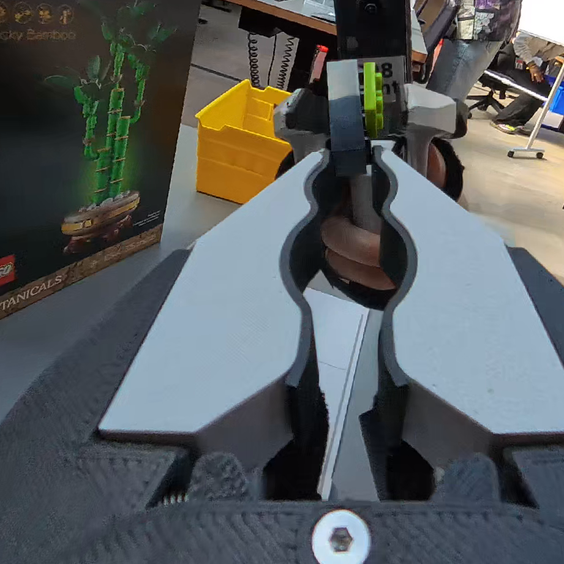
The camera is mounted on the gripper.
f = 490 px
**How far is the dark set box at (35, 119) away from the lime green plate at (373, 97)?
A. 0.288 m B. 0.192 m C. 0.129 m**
A

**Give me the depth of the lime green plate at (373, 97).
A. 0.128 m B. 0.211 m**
A

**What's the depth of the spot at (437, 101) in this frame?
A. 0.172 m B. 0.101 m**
A

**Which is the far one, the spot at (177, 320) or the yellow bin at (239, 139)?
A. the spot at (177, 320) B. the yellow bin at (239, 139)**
B

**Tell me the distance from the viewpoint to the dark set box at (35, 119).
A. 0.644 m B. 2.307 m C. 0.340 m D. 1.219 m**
C

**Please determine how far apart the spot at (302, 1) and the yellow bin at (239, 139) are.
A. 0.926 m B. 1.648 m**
B

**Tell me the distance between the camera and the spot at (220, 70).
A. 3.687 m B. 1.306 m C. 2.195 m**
A

